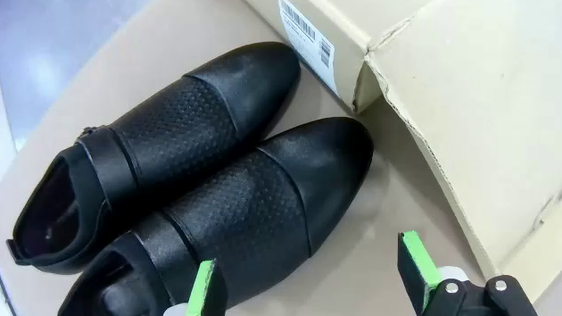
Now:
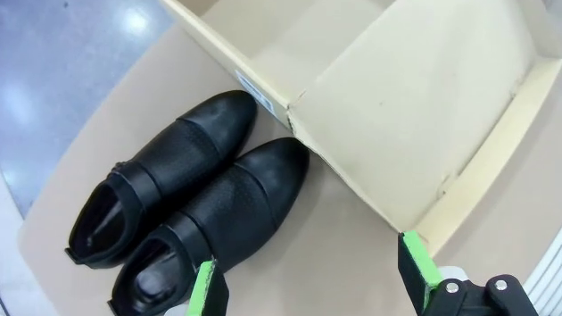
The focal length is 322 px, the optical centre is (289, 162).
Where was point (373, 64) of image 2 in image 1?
[496, 13]
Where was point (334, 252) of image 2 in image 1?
[388, 294]
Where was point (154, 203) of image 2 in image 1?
[124, 196]
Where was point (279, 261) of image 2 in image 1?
[307, 300]
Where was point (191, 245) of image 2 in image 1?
[169, 270]
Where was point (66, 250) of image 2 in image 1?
[8, 242]
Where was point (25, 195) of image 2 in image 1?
hidden
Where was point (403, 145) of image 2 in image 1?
[517, 149]
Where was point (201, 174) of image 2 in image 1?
[204, 158]
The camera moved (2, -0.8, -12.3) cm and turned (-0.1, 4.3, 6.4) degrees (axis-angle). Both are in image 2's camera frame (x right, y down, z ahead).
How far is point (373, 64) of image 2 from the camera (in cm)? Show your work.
Same point in image 1: (496, 13)
Lens distortion: too large to triangulate
Estimated depth: about 27.0 cm
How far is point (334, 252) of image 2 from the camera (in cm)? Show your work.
Same point in image 1: (388, 294)
Lens distortion: too large to triangulate
Estimated depth: about 35.9 cm
